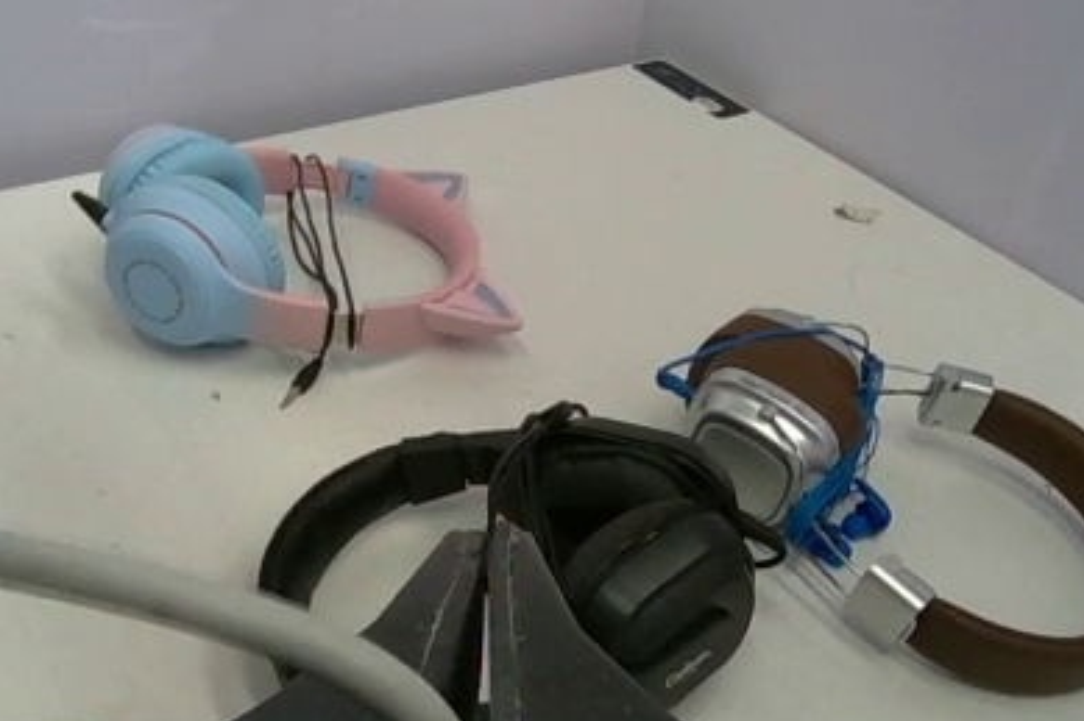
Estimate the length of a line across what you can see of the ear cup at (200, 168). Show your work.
Physical span: about 7.8 cm
Edge pixels: (107, 165), (260, 171)
Span in the image = sqrt((260 - 107)^2 + (171 - 165)^2) = 153 px
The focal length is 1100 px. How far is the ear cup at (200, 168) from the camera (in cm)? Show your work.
Depth = focal length * physical span / span in the image = 1100 * 7.8 / 153 = 56.1 cm
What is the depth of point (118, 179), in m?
0.551
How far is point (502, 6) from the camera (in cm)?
82.4
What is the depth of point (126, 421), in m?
0.513
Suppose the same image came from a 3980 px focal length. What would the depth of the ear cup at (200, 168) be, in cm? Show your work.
Depth = focal length * physical span / span in the image = 3980 * 7.8 / 153 = 202.9 cm
